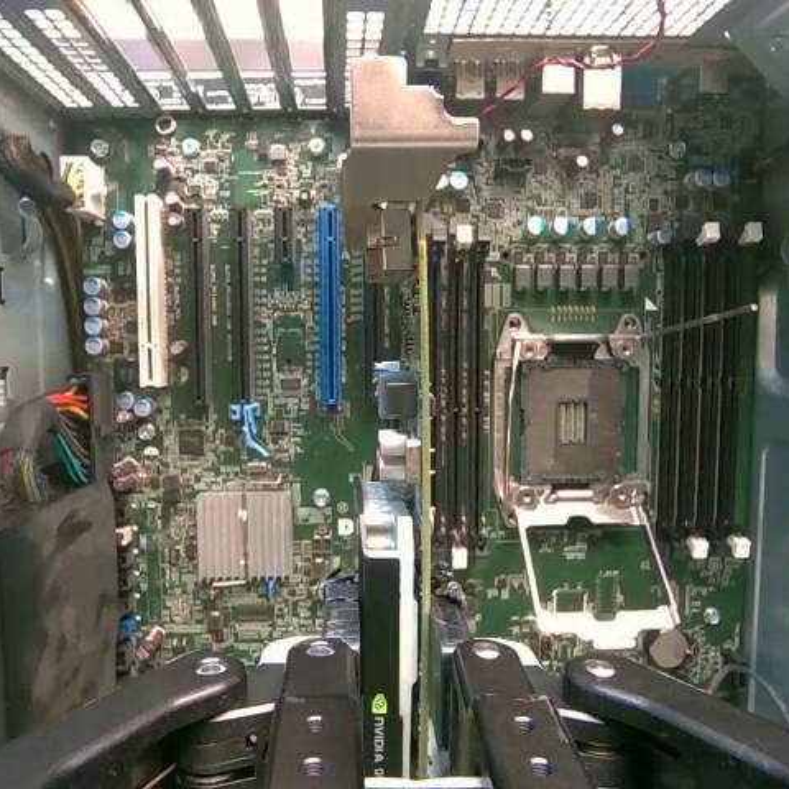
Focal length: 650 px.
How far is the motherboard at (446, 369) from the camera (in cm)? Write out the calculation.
Real span: about 31.3 cm
Endpoints: (93, 358), (751, 380)
Span in the image = sqrt((751 - 93)^2 + (380 - 358)^2) = 658 px
Depth = focal length * real span / span in the image = 650 * 31.3 / 658 = 30.9 cm
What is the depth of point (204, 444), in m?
0.307
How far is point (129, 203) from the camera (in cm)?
29.7
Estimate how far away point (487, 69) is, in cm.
28.4
